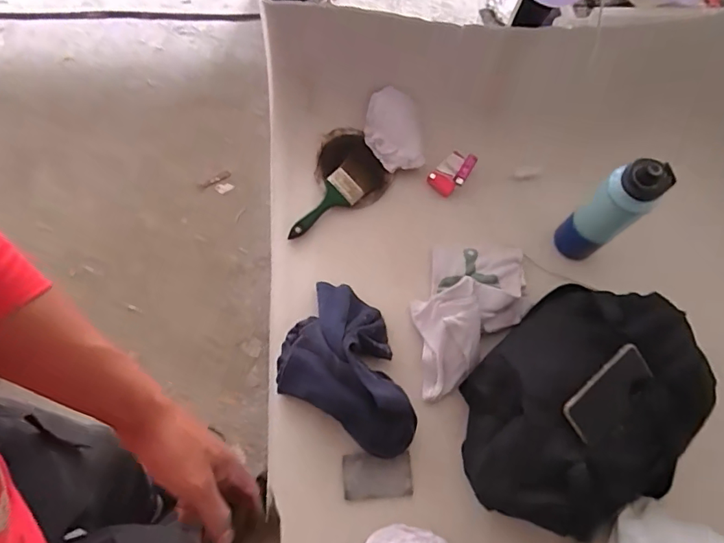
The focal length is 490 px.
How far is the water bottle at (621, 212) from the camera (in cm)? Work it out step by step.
Endpoints: (663, 161), (566, 258)
Actual span ≈ 23.7 cm
Apparent span = √((663 - 566)² + (258 - 161)²) = 137 px
Depth = focal length × actual span / apparent span = 490 × 23.7 / 137 = 84.8 cm
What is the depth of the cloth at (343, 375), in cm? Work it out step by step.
Endpoints: (284, 339), (416, 426)
Actual span ≈ 27.1 cm
Apparent span = √((416 - 284)² + (426 - 339)²) = 158 px
Depth = focal length × actual span / apparent span = 490 × 27.1 / 158 = 84.0 cm
